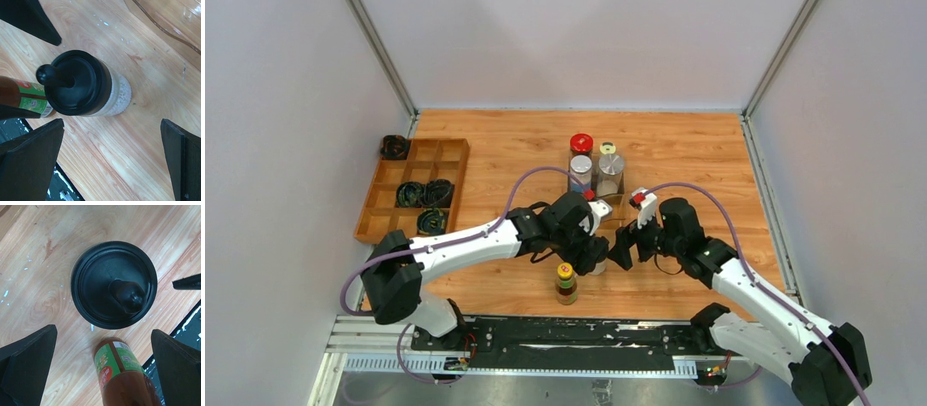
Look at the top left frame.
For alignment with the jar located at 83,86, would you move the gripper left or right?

Hmm, left.

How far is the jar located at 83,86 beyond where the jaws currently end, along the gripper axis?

Around 1.2 inches forward.

